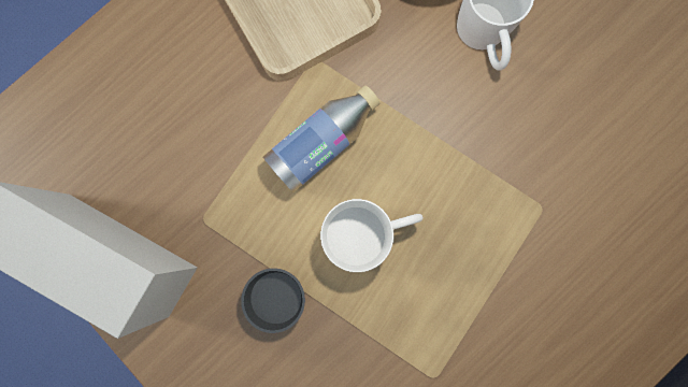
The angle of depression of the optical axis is 84°.
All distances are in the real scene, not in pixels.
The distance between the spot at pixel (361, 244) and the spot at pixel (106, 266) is 11.4 inches.
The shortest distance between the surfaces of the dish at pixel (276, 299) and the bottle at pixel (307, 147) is 3.7 inches.
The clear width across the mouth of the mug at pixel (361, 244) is 3.1 inches.
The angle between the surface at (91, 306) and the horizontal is 0°.
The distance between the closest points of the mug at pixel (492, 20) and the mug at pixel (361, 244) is 8.0 inches.
